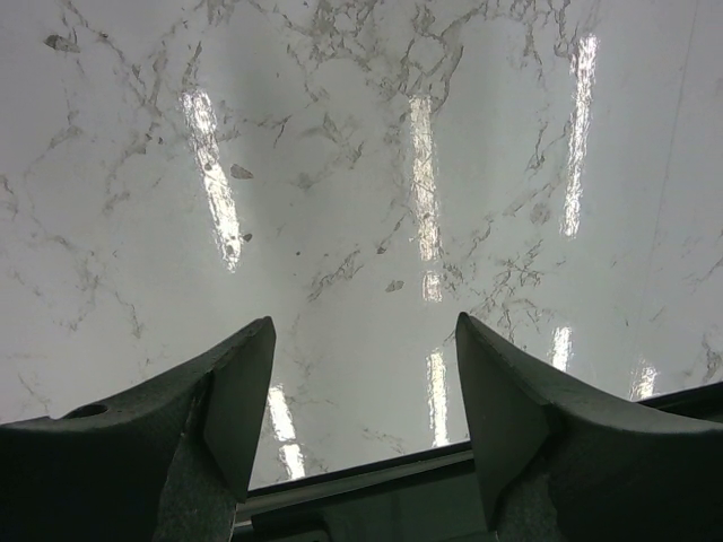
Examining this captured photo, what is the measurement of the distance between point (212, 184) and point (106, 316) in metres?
0.094

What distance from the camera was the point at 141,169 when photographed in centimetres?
20.7

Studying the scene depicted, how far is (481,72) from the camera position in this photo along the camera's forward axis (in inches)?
8.46

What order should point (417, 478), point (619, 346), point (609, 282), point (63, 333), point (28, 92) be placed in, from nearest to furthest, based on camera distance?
point (28, 92) → point (63, 333) → point (609, 282) → point (619, 346) → point (417, 478)

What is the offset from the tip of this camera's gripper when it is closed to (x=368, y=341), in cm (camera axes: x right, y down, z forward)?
(0.2, 2.3, 12.1)

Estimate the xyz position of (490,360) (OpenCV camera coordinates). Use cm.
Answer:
(3.0, 2.1, 10.8)

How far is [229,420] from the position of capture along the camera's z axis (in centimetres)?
10.2

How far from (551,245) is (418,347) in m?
0.101

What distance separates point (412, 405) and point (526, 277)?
0.114m

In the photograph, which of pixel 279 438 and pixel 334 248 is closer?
pixel 334 248

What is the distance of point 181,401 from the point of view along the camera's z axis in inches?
3.14

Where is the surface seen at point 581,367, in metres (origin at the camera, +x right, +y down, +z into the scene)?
(0.151, 0.067, 0.311)

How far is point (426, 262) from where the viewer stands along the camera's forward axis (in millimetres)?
254

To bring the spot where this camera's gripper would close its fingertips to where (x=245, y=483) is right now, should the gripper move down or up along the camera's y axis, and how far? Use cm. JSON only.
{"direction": "down", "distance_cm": 3.6}

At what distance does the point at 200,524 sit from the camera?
85 mm

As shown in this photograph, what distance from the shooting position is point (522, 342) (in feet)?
0.957

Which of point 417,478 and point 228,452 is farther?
point 417,478

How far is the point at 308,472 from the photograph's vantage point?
1.014 ft

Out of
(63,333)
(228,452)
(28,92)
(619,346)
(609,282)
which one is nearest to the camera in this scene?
(228,452)

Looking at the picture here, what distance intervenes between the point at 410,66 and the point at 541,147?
84 mm

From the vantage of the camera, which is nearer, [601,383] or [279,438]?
[279,438]

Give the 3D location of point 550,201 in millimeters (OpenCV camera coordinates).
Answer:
(104, -41, 251)

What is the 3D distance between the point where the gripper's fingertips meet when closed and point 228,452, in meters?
0.061

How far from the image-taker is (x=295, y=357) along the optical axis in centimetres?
26.6

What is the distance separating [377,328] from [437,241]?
0.208 ft

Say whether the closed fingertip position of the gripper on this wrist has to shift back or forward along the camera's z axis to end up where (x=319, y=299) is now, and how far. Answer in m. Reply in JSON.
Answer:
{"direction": "forward", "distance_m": 0.103}

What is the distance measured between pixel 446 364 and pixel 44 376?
235 millimetres
